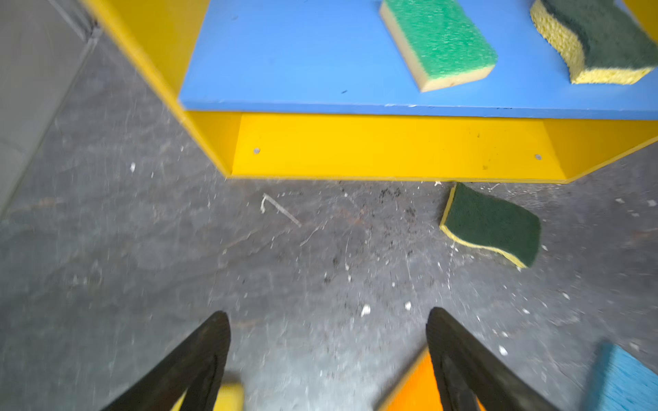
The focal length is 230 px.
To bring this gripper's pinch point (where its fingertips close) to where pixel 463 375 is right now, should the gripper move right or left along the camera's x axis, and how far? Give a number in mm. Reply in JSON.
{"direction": "right", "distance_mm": 43}

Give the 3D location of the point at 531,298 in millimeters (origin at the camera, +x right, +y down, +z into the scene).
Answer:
(251, 120, 284)

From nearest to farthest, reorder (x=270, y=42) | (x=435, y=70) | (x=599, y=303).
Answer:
(x=435, y=70) → (x=270, y=42) → (x=599, y=303)

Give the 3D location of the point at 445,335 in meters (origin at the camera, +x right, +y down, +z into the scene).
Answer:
(0.042, 0.047, 0.082)

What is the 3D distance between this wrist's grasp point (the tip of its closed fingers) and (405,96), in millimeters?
198

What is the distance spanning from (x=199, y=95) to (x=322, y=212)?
18.9 centimetres

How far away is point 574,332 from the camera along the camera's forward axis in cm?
27.1

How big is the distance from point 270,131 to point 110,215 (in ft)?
0.797

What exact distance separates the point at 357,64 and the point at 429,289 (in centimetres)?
25.7

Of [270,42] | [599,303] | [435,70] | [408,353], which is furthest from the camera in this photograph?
[599,303]

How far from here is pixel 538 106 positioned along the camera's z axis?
214mm

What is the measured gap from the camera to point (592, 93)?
22.1 cm

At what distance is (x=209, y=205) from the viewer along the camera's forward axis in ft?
1.056

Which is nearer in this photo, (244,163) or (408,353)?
(408,353)

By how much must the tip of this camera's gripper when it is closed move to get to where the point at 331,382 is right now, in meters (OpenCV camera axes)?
(0.004, 0.138, 0.153)

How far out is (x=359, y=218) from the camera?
0.319 metres

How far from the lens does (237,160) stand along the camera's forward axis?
1.097 ft

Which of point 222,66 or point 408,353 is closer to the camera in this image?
point 222,66

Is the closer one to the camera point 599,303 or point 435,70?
point 435,70

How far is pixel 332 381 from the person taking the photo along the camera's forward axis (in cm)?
24.8

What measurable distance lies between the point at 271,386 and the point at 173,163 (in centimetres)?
30.8

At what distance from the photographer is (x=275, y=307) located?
27.5cm

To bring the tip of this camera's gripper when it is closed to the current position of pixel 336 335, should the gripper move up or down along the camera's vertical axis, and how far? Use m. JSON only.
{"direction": "down", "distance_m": 0.100}

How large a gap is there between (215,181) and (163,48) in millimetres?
178

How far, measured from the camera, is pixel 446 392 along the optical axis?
0.268 feet

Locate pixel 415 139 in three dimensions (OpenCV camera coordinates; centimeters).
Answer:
(13.5, -8.1, 35.7)

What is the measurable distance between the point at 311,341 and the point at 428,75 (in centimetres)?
28.3
